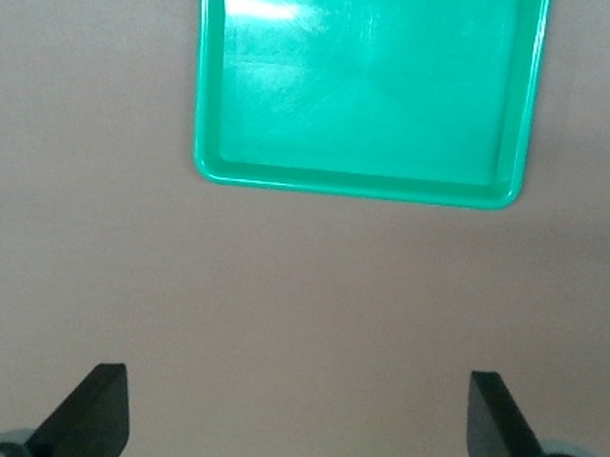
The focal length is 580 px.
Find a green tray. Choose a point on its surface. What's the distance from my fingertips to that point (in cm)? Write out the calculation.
Where the fingertips would meet: at (298, 404), depth ≈ 16.4 cm
Green tray: at (368, 66), depth ≈ 59.4 cm
Ahead = object depth - fingertip depth = 59.4 - 16.4 = 43.0 cm
Right of the fingertips ≈ 4.4 cm
Down from the fingertips ≈ -18.4 cm
Straight-line distance = √(ahead² + right² + down²) = √(43.0² + 4.4² + (-18.4)²) = 47.0 cm
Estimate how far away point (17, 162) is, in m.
0.630
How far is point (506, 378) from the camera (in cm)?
66.4
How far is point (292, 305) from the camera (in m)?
0.653
